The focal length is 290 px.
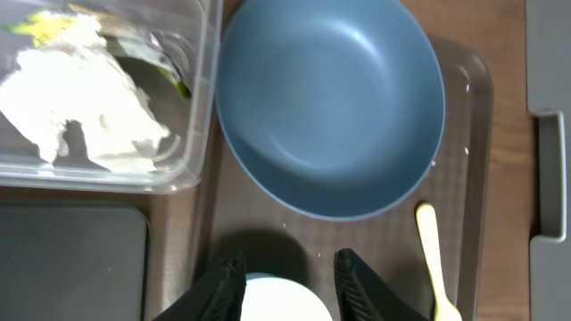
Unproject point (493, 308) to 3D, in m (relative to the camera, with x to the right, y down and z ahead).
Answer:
(0.240, 0.172, 0.334)

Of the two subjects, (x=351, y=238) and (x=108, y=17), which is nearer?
(x=108, y=17)

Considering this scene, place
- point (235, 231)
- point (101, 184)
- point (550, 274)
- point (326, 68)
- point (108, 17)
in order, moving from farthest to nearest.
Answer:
point (550, 274) > point (326, 68) > point (235, 231) > point (101, 184) > point (108, 17)

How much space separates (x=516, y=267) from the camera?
0.347 meters

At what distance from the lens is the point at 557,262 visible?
32.8 centimetres

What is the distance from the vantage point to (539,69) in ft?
1.151

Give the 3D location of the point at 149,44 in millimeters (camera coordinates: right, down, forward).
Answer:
(-90, -76, 188)

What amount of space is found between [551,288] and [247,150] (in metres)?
0.384

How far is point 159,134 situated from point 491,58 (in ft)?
1.255

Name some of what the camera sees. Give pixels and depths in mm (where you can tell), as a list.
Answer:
- clear tub (198,108)
- dark-blue bowl (330,102): 280 mm
- white bowl (281,300): 218 mm

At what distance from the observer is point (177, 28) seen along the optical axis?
0.241 meters

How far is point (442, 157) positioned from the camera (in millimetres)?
319

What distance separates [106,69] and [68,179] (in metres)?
0.092

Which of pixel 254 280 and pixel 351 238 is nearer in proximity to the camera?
pixel 254 280

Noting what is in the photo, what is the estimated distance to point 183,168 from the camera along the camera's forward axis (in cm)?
23.9

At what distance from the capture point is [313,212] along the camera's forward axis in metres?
0.220

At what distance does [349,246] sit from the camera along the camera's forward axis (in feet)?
0.927

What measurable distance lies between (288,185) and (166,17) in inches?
6.78
